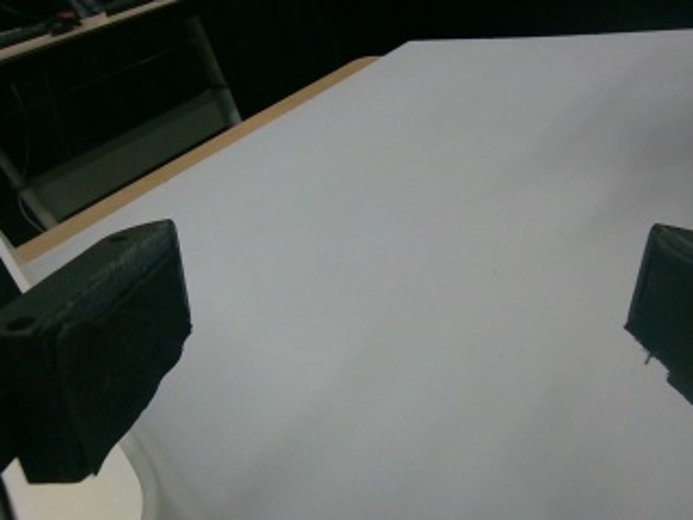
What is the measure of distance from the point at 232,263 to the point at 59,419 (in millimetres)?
258

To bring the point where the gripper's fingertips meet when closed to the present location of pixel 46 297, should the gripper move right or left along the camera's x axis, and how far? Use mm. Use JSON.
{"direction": "left", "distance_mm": 59}

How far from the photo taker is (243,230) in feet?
1.149

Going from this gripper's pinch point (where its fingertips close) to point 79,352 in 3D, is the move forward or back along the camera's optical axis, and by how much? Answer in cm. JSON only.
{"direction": "back", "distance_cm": 4.5}

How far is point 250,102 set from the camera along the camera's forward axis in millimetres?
2377

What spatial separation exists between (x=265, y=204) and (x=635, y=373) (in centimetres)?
27.7

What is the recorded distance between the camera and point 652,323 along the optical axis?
0.266ft

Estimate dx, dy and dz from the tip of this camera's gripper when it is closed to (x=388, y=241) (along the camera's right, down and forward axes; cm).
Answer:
(1.0, -1.4, 18.2)

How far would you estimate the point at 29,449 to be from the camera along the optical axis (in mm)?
66

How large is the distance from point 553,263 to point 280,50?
243.4cm

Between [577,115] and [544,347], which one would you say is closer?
[544,347]

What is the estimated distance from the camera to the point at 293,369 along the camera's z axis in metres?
0.228

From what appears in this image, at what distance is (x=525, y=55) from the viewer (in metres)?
0.508

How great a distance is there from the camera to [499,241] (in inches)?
10.48

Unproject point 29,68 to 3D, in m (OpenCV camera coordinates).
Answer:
(-0.628, -0.381, 0.965)

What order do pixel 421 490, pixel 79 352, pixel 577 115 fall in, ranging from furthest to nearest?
pixel 577 115
pixel 421 490
pixel 79 352

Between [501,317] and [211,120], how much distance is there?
6.042 feet

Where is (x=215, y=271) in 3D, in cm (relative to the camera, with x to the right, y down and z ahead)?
(-8.6, 0.8, 31.5)

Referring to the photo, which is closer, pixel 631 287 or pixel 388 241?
pixel 631 287

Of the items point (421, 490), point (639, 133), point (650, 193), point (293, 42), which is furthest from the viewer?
point (293, 42)

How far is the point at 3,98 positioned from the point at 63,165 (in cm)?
25.4

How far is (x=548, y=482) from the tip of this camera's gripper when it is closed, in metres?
0.102

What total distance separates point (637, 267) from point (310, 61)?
256.6cm

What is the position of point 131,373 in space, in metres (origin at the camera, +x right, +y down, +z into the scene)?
(-0.034, 0.018, 0.076)

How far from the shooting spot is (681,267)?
7.4cm

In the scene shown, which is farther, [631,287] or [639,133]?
[639,133]

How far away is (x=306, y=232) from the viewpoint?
325 millimetres
